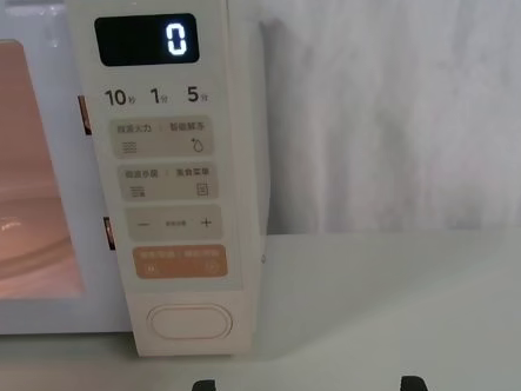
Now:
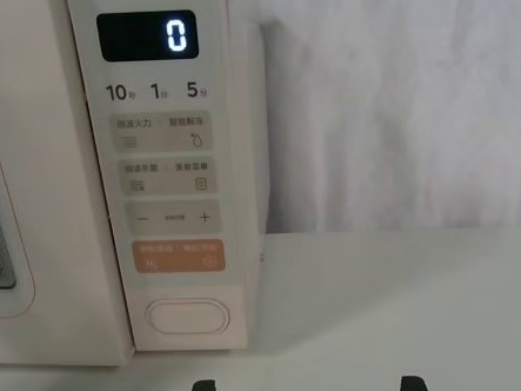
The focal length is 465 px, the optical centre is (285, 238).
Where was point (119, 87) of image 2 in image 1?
[118, 92]
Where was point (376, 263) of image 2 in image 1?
[378, 265]
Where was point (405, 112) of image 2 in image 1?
[405, 113]
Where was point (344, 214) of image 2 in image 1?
[344, 216]
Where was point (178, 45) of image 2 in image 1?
[178, 49]
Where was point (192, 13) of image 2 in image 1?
[192, 16]
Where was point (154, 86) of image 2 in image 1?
[154, 91]
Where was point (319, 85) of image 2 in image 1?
[319, 86]
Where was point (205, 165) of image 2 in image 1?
[206, 170]
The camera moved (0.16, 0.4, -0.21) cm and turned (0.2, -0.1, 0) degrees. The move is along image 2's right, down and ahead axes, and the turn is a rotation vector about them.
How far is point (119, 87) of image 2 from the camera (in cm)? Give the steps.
Same point in image 1: (118, 92)
Lens distortion: small
Without the rotation = (118, 92) rotated by (-0.2, 0.1, 0) degrees = (119, 94)
Shift in y = 94 − 87 = 7 px, too small to triangulate
Depth by eye ≈ 25.2 cm
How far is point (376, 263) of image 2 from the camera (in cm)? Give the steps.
Same point in image 1: (378, 265)
Lens distortion: small
Without the rotation = (378, 265) rotated by (-0.2, 0.1, 0) degrees = (379, 267)
Shift in y = 267 − 263 = 4 px, too small to triangulate
Depth by eye ≈ 46.3 cm
